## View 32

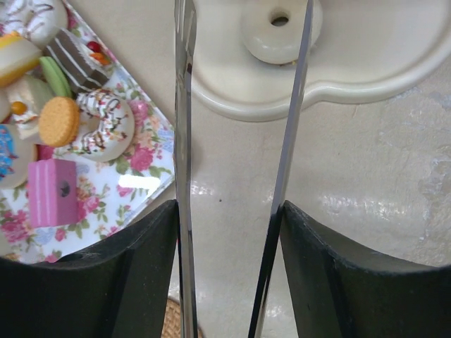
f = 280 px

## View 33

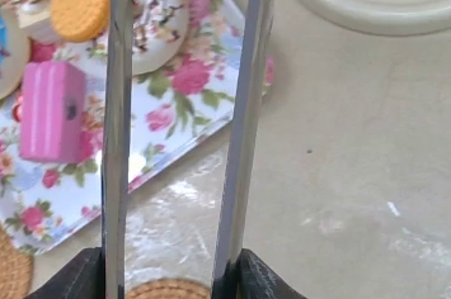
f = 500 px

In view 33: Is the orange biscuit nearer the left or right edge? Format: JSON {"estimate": "left"}
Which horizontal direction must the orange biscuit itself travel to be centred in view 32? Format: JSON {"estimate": "right"}
